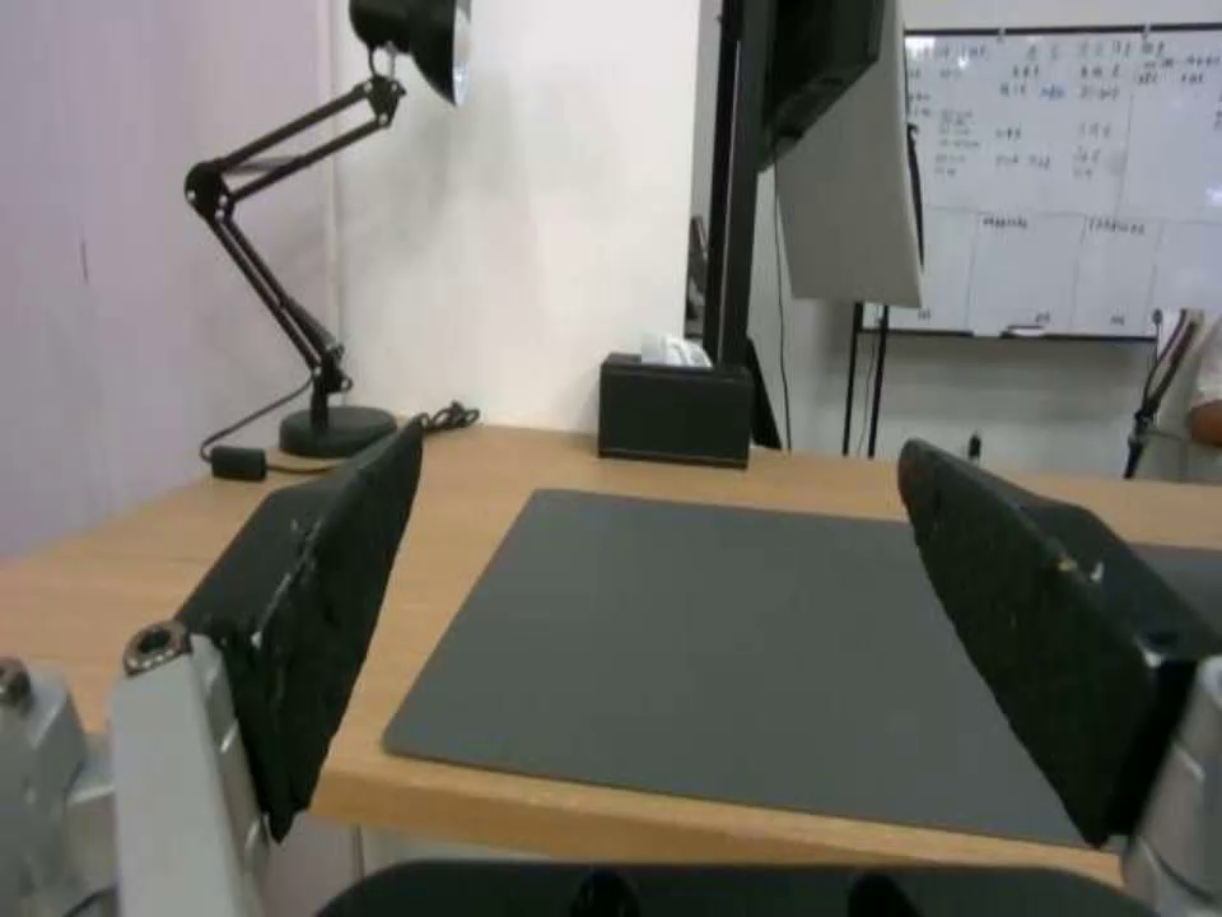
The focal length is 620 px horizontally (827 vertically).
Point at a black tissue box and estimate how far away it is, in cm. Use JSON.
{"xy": [685, 415], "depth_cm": 82.7}
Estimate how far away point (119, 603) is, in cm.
44.4
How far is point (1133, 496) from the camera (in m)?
0.829
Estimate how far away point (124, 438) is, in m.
1.014
